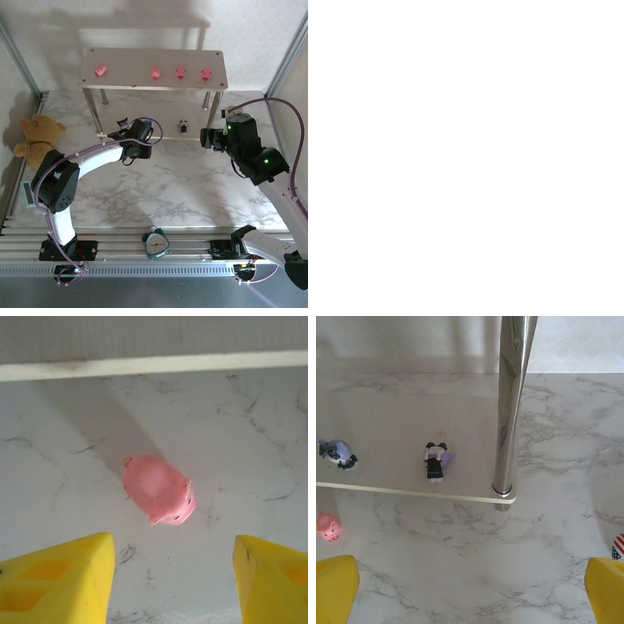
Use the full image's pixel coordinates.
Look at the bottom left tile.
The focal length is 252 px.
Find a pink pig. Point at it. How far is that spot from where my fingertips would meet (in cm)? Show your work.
Where the fingertips would meet: pixel (175, 547), depth: about 9.5 cm
Pink pig: pixel (158, 489), depth: about 13.8 cm
Forward = object depth - fingertip depth = 13.8 - 9.5 = 4.3 cm
Right of the fingertips: about -0.9 cm
Down from the fingertips: about -1.8 cm
Total distance = sqrt(forward^2 + right^2 + down^2) = sqrt(4.3^2 + (-0.9)^2 + (-1.8)^2) = 4.7 cm
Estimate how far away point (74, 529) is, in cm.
15.6
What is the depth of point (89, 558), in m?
0.071
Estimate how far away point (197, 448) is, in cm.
16.3
